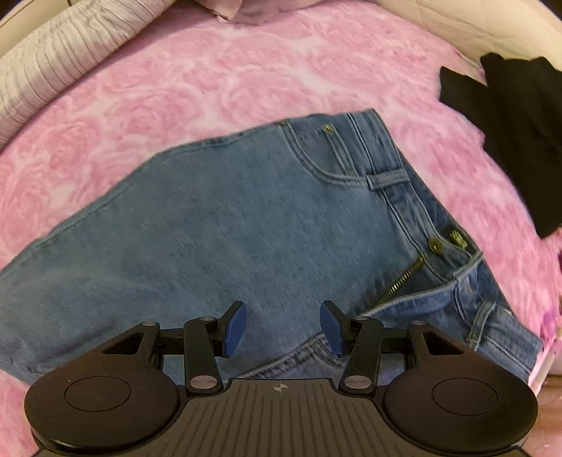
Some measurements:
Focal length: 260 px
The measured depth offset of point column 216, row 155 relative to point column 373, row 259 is 3.8cm.
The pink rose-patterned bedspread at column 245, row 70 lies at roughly 29.5cm from the camera.
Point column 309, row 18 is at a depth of 37.3cm.
